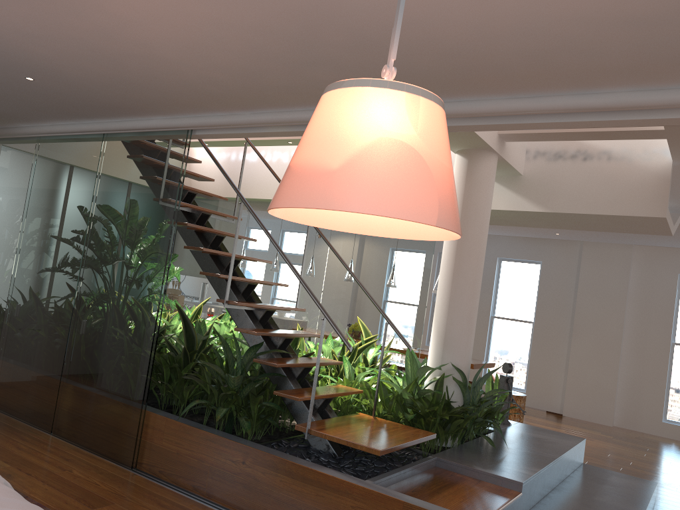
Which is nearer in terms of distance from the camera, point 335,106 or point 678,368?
point 335,106

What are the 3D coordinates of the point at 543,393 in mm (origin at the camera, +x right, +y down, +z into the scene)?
(3204, 2179, 9270)

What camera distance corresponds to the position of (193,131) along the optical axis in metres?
4.04

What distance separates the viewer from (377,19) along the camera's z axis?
2149 mm

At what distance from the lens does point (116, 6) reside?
93.3 inches

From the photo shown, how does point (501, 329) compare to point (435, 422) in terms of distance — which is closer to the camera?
point (435, 422)

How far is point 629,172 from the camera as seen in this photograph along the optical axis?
463 cm

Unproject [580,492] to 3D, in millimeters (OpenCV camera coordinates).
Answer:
(1767, 1747, 4334)

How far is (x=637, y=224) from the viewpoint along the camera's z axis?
491cm

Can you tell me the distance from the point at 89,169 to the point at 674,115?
3.91m

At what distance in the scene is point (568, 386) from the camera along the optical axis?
8971mm

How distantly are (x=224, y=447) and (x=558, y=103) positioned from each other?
264 centimetres

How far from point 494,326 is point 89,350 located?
720 centimetres

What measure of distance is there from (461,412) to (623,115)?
2.40 metres

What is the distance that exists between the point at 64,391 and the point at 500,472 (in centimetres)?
312

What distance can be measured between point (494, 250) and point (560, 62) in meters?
7.95

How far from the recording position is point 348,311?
6002mm

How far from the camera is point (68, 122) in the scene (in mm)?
4586

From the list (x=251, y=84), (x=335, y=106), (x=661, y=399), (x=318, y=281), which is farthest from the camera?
(x=661, y=399)

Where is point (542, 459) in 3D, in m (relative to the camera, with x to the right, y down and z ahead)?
(1.46, 1.48, 4.26)

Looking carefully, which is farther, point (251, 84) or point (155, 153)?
point (155, 153)

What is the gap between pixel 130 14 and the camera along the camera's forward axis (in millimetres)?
2426

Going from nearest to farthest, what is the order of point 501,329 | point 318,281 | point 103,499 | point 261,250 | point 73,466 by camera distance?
point 103,499
point 73,466
point 318,281
point 261,250
point 501,329
